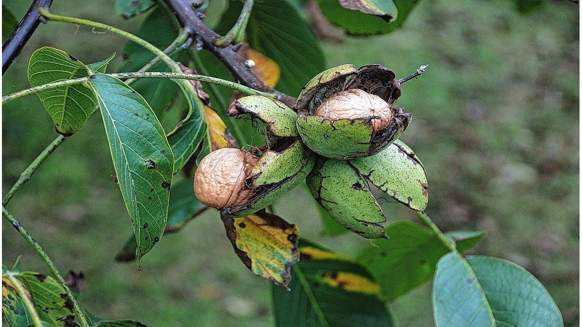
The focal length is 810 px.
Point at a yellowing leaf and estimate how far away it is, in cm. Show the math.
Location: (265, 245)
Endpoints: (222, 217), (290, 273)
Span in pixels = √((290 − 222)² + (273 − 217)²) = 88 px
True span ≈ 4.1 cm
Distance = focal length × true span ÷ span in pixels = 810 × 4.1 ÷ 88 = 37.7 cm
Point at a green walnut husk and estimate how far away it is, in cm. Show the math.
Location: (257, 163)
Endpoints: (218, 209), (294, 112)
Span in pixels = √((294 − 218)² + (209 − 112)²) = 123 px
True span ≈ 5.2 cm
Distance = focal length × true span ÷ span in pixels = 810 × 5.2 ÷ 123 = 34.2 cm
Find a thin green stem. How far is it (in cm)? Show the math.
Location: (141, 76)
Endpoints: (2, 99), (274, 95)
Span in pixels = √((274 − 2)² + (99 − 95)²) = 272 px
True span ≈ 11.3 cm
Distance = focal length × true span ÷ span in pixels = 810 × 11.3 ÷ 272 = 33.7 cm
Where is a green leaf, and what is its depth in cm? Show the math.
Location: (136, 158)
Endpoints: (117, 79), (157, 241)
Span in pixels = √((157 − 117)² + (241 − 79)²) = 167 px
True span ≈ 6.9 cm
Distance = focal length × true span ÷ span in pixels = 810 × 6.9 ÷ 167 = 33.5 cm
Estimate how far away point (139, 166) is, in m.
0.332
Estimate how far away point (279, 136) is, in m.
0.335
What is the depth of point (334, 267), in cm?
46.4
